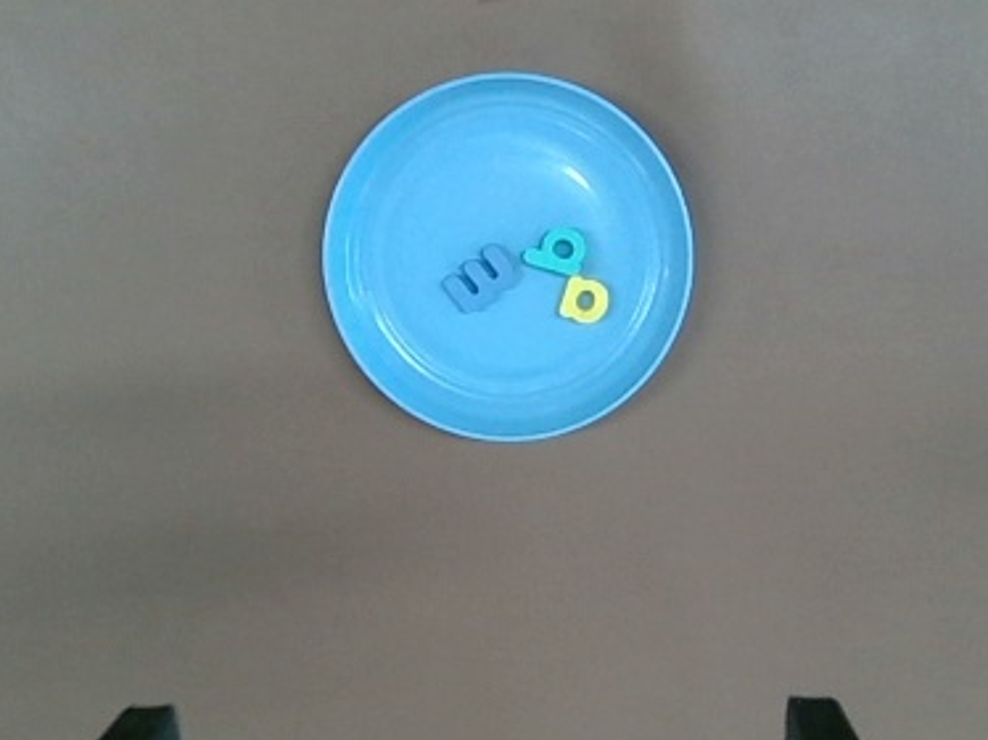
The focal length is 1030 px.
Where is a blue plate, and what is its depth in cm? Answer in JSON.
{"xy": [505, 157], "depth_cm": 55.9}
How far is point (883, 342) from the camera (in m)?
0.585
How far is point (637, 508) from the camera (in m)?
0.598
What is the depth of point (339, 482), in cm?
59.2
